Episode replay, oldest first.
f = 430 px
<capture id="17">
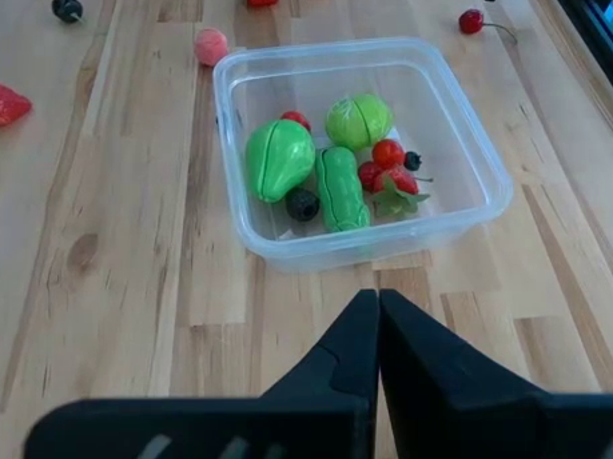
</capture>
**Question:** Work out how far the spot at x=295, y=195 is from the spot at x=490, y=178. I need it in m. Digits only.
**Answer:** 0.136

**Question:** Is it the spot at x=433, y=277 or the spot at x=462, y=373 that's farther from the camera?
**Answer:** spot at x=433, y=277

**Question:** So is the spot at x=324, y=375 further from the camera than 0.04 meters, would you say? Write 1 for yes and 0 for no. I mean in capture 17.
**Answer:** 1

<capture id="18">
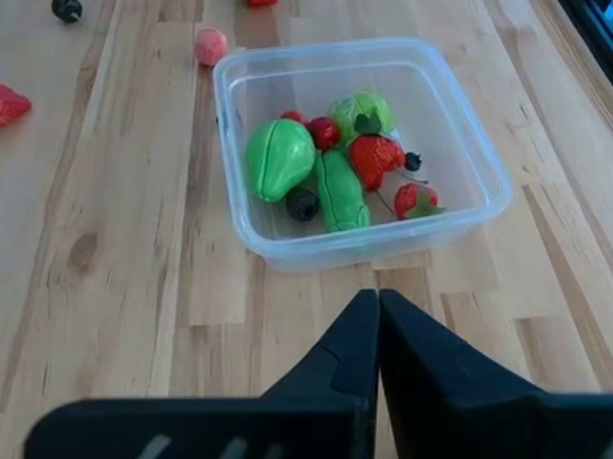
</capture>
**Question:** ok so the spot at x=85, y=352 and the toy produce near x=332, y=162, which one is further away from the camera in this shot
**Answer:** toy produce near x=332, y=162

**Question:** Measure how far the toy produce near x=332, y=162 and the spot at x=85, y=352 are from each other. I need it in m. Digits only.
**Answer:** 0.203

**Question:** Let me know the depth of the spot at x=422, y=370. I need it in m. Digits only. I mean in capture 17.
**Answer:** 0.066

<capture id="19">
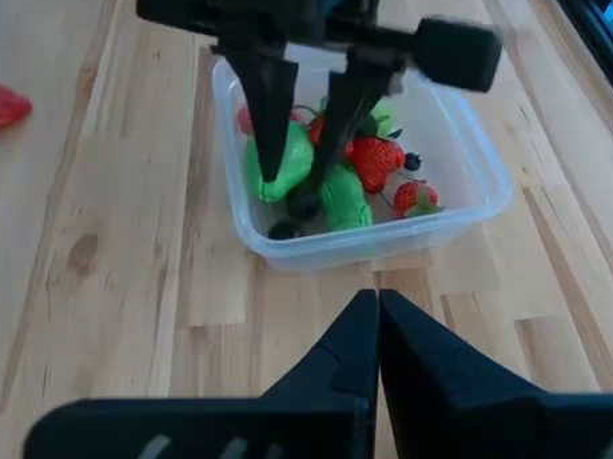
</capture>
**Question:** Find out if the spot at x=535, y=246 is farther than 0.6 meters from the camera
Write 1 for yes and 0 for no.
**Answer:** 0

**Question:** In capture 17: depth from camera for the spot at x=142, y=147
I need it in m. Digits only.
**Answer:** 0.358

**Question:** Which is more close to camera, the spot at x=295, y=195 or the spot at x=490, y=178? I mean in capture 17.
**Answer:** spot at x=490, y=178

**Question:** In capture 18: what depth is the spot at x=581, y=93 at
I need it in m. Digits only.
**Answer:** 0.410

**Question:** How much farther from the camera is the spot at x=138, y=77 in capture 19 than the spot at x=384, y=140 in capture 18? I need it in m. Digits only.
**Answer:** 0.069

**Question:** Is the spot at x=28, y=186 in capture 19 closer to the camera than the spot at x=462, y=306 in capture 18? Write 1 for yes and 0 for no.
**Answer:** 0

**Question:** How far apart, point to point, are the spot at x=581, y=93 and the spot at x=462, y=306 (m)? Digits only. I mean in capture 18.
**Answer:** 0.277

